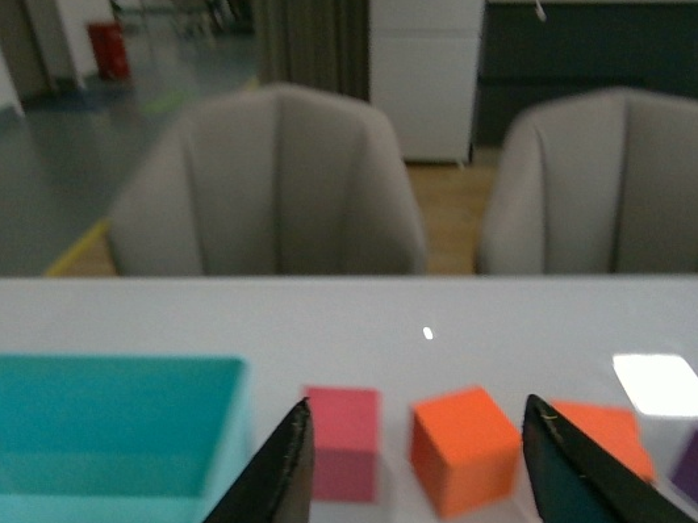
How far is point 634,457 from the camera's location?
0.334 m

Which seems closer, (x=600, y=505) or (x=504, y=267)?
(x=600, y=505)

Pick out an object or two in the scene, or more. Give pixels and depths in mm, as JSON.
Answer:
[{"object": "orange block", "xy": [464, 450], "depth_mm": 341}]

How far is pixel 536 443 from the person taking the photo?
0.090 meters

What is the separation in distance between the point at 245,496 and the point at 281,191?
2.439ft

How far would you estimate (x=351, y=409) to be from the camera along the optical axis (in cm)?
37.2

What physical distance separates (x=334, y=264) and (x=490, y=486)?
463 millimetres

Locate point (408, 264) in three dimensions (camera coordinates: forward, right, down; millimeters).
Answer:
(715, 81, 5)

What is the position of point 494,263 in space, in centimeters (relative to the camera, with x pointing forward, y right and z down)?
(70.7, 19.7, 0.3)

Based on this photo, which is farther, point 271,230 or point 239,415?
point 271,230

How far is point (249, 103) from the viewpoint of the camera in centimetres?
80.3

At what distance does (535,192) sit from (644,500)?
72.2 centimetres

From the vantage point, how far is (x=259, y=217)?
2.670 feet

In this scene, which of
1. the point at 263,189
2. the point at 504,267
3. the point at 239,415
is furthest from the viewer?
the point at 263,189

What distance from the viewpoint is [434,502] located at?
14.30 inches

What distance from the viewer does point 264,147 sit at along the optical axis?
31.51 inches

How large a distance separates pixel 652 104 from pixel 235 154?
24.56 inches

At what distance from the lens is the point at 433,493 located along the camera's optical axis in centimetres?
36.3
